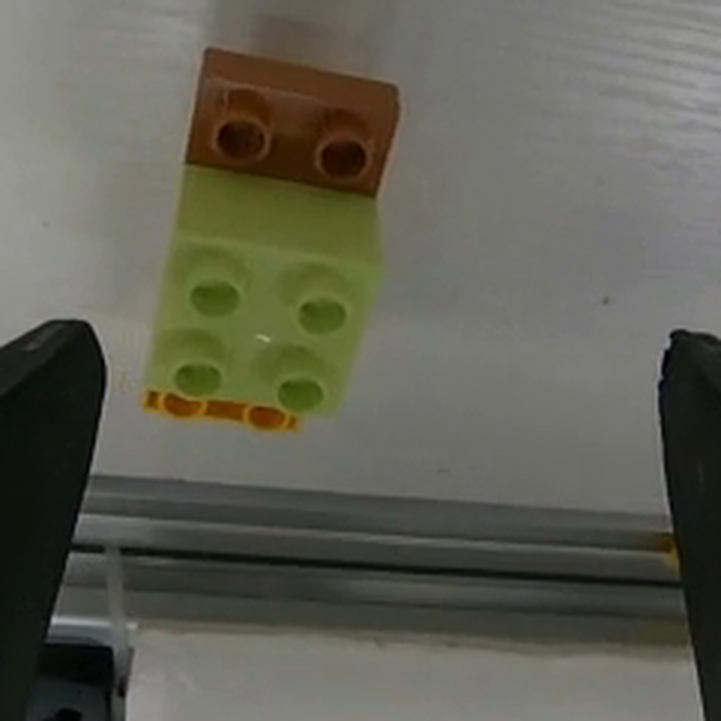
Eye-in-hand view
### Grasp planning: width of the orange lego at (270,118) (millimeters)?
The orange lego at (270,118): about 18 mm.

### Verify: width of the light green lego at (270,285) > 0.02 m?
yes

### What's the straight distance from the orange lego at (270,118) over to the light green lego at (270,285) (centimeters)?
~2.6 cm

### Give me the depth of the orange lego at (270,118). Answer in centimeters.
It's 18.1 cm away.

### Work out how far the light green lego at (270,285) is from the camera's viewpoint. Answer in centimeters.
Roughly 17.6 cm.

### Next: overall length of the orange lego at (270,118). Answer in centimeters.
Around 3.1 cm, longest side.

